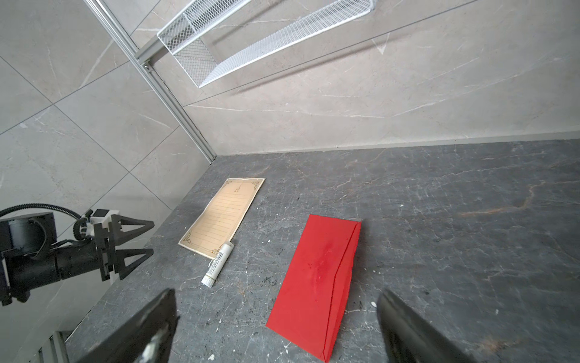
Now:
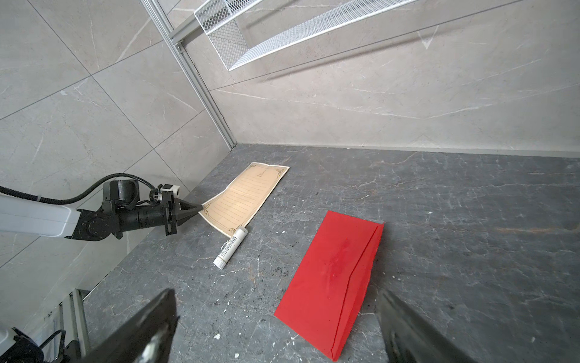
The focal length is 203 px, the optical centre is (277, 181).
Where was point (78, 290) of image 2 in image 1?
[59, 332]
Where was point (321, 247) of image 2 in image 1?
[306, 252]
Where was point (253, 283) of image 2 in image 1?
[243, 297]
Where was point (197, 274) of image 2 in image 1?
[185, 296]
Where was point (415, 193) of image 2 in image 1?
[388, 188]
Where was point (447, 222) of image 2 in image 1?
[417, 212]
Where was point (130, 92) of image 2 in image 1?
[98, 116]
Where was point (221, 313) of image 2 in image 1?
[213, 333]
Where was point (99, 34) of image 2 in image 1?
[58, 61]
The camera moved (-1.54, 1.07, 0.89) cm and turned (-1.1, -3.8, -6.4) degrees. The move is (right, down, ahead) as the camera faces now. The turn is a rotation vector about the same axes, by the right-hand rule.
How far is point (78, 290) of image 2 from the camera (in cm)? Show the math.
In image 1: (59, 332)
Lens distortion: small, but non-square pixels can throw off triangulation
Depth by eye ≈ 63.5 cm
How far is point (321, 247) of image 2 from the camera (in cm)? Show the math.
In image 1: (306, 252)
Lens distortion: small
With the camera's turn undone = (306, 252) rotated by (1.1, 3.8, 6.4) degrees = (312, 252)
Shift in x = 312 - 321 = -9 px, too small to triangulate
Depth by eye ≈ 39.4 cm
